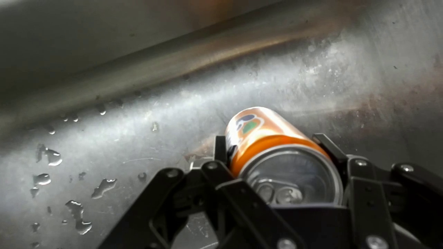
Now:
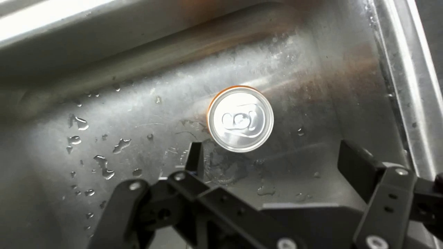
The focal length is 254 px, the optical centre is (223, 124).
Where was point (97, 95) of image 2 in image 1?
[75, 120]
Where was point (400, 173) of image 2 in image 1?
on the gripper
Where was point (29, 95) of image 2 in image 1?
out of view
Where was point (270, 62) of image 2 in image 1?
[304, 78]
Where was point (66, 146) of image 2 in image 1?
[30, 187]
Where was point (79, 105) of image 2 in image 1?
[52, 133]
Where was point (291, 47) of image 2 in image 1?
[335, 58]
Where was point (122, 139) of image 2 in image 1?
[105, 179]
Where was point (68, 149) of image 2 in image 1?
[33, 191]
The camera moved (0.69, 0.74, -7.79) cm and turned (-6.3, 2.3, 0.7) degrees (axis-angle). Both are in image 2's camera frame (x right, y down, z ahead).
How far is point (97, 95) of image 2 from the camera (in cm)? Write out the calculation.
Same point in image 1: (75, 120)
Lens distortion: small
Without the rotation = (75, 120) rotated by (6.3, -2.3, -0.7) degrees = (60, 93)
Disparity in x = 60 - 97 = -37 px
Pixels from centre = 60 - 223 = -163 px
Depth = (focal length × move right - pixels from centre × move ahead) / disparity = (254 × 0.69 - (-163) × (-7.79)) / (-37) = (175.26 - 1269.77) / (-37) = -1094.51 / (-37) = 29.6 cm
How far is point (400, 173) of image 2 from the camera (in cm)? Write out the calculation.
Same point in image 1: it moves with the camera, so can't triangulate
Depth ≈ 11.6 cm
